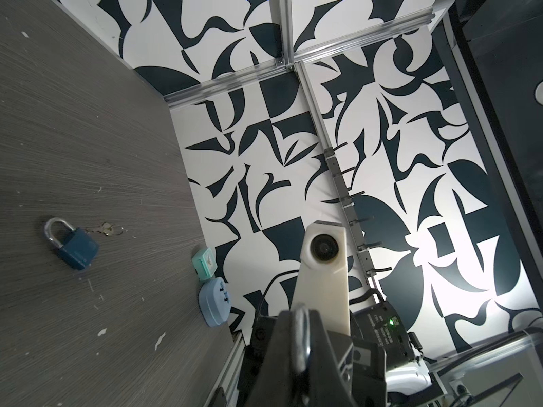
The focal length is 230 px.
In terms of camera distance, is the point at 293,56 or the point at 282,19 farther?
the point at 293,56

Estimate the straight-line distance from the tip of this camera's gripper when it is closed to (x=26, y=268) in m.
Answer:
0.309

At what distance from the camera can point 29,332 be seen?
0.830 feet

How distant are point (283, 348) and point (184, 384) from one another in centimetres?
46.5

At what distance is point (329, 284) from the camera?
6.98 inches

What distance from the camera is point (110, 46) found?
56.1cm

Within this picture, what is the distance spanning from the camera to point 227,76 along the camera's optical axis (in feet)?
2.515

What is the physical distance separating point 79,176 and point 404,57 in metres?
0.934

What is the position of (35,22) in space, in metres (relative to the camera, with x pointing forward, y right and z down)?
(0.363, -0.341, -0.247)

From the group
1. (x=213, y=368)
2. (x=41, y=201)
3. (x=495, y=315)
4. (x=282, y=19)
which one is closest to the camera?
(x=41, y=201)

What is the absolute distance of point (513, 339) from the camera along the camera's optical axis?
623 mm

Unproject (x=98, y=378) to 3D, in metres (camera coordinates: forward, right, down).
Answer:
(0.301, -0.200, 0.191)

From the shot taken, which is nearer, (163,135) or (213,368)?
(213,368)

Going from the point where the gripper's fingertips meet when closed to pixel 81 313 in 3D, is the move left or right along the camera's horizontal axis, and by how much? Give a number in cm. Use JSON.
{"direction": "left", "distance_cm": 23.3}

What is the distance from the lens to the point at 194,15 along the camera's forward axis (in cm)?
55.0

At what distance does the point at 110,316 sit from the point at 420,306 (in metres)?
0.779

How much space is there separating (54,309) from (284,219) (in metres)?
0.547

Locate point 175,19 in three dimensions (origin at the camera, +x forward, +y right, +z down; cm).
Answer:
(55.0, -22.4, -40.6)

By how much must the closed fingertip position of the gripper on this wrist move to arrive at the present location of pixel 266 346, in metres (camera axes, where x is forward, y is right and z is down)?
(0.075, -0.013, 0.049)

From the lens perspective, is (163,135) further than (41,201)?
Yes

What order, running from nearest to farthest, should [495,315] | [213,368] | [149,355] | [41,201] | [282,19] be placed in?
[41,201], [149,355], [213,368], [282,19], [495,315]

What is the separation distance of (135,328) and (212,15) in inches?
25.08

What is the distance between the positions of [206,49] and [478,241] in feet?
3.268

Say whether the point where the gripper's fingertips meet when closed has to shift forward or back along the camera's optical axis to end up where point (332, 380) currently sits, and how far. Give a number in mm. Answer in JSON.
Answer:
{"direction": "back", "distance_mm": 36}

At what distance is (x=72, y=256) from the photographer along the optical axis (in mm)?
299

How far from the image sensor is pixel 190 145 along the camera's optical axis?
79.1cm

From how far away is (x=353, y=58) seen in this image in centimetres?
74.6
